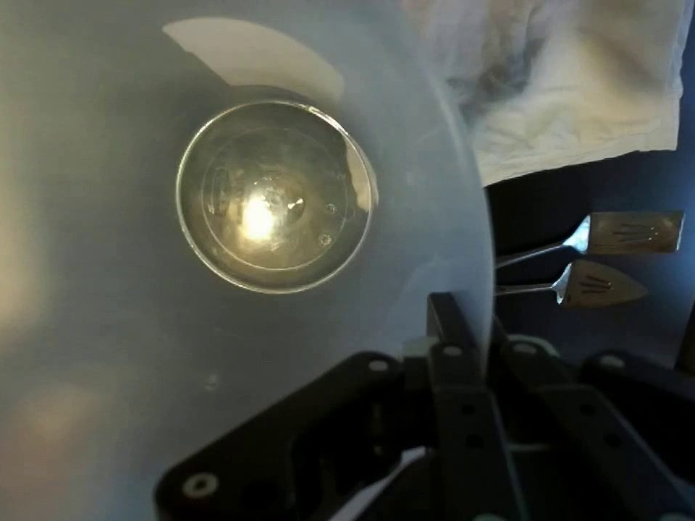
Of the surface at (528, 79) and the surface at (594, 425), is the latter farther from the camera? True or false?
false
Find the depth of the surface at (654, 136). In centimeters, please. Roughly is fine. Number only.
55
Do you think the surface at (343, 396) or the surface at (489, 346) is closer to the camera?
surface at (343, 396)
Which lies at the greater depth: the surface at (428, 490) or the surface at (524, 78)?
surface at (524, 78)
